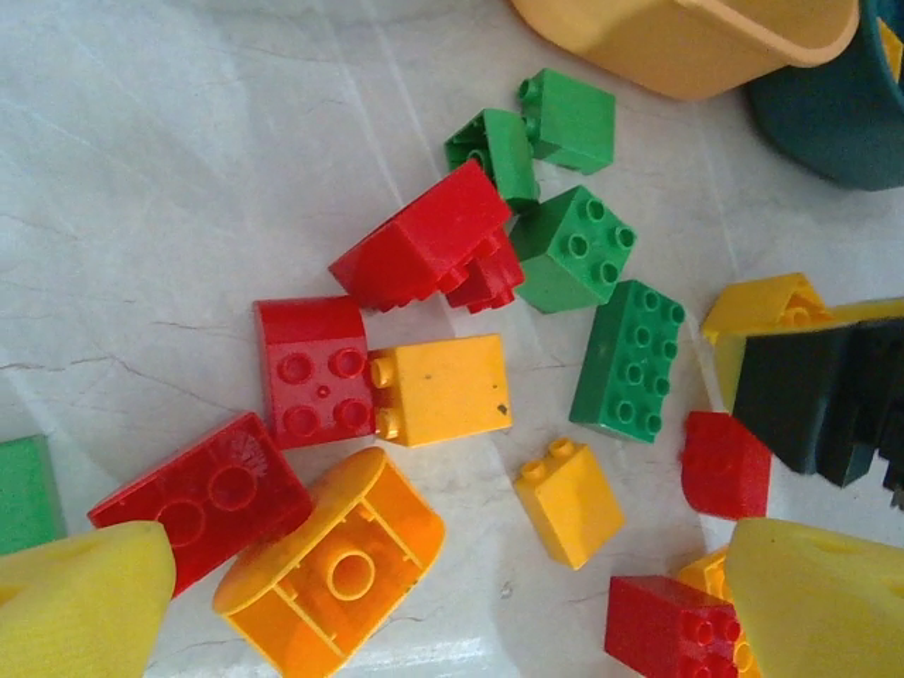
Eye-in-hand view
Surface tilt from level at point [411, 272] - 89 deg
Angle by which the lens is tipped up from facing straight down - 27 deg
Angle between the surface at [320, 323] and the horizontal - 35 deg
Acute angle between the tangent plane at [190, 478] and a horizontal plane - 2 deg
